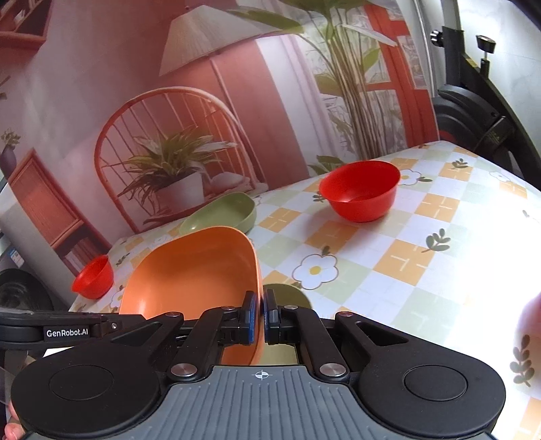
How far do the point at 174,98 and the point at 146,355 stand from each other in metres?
0.582

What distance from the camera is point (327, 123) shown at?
554 mm

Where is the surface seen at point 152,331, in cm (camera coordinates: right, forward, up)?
(-3.8, 8.1, -3.4)

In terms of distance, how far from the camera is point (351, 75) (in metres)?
0.478

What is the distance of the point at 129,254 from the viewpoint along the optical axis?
1.854 ft

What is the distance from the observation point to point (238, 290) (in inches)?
7.06

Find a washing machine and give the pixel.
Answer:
(20, 290)

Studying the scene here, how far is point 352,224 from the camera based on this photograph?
33.2 centimetres

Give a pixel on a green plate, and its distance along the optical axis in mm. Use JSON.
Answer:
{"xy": [287, 297], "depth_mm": 252}

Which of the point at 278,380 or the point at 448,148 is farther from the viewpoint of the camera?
the point at 448,148

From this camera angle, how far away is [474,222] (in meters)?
0.231

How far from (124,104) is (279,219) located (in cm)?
45.8

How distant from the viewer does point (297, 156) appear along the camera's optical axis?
1.997 feet

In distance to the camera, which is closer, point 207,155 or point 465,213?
point 465,213

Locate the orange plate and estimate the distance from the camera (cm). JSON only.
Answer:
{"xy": [193, 274], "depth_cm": 21.1}

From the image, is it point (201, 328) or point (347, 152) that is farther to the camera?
point (347, 152)

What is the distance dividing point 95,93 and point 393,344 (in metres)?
0.693

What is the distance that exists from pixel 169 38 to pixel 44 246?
4.227ft

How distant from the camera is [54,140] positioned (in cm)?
48.6

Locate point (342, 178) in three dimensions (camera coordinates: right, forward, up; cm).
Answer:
(12.8, 36.6, 8.9)
